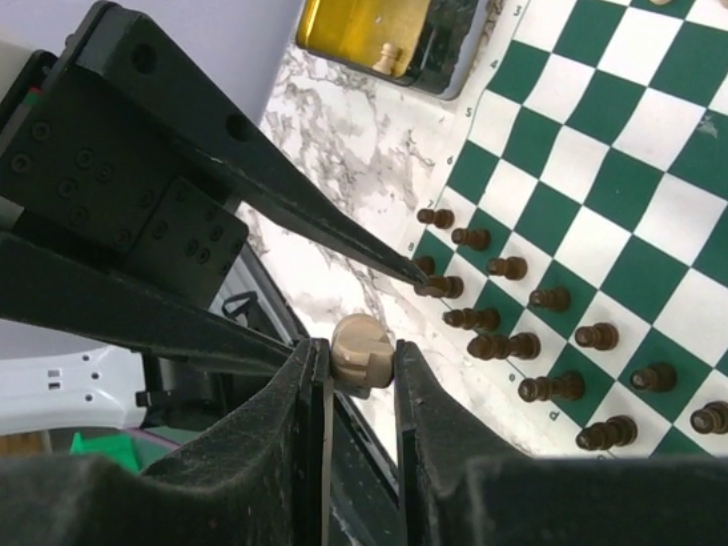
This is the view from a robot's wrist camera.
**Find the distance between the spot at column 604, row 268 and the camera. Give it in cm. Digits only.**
32.8

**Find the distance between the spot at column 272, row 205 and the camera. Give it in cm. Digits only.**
18.9

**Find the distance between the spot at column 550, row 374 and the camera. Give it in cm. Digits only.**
35.3

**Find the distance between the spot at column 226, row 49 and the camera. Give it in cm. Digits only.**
66.6

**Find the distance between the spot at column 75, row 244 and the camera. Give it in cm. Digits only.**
17.4

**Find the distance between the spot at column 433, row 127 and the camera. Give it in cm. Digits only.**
45.1

